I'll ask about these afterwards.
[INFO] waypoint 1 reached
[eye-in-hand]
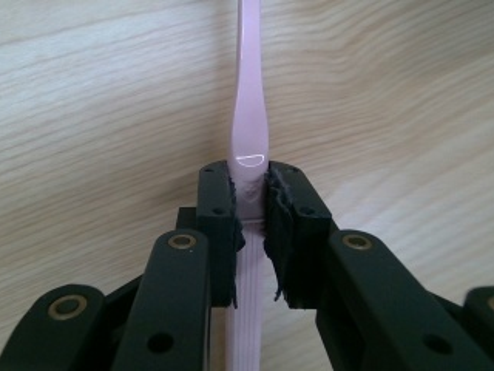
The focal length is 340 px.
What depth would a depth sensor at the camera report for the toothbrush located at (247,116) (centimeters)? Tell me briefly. That's 9.3 cm.
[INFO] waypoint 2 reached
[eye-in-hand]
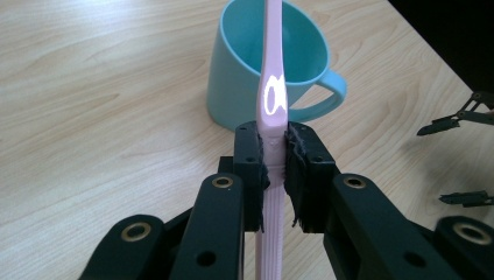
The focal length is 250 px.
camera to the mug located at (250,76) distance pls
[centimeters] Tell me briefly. It's roughly 17.0 cm from the lens.
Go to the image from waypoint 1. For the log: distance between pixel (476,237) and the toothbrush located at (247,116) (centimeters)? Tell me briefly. Roughly 12.3 cm.
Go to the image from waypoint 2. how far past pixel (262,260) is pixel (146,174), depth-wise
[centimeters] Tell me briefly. Approximately 10.9 cm.
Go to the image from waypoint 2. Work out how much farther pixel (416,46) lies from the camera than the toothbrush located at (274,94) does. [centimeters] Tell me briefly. Estimated 35.5 cm.
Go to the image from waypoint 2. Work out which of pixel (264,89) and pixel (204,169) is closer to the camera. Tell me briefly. Pixel (264,89) is the nearer one.
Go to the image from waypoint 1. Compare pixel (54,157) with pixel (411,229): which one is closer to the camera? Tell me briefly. Pixel (54,157) is in front.
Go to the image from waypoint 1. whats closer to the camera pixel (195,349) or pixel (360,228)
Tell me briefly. Pixel (195,349) is closest.
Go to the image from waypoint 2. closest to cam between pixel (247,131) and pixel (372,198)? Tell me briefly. The nearer one is pixel (372,198).
